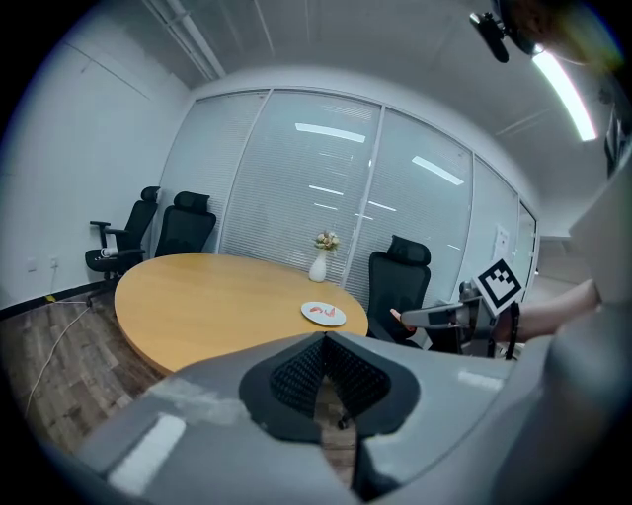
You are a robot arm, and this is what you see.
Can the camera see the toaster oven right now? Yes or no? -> No.
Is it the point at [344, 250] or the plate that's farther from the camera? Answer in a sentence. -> When the point at [344, 250] and the plate are compared by camera distance, the farther is the point at [344, 250].
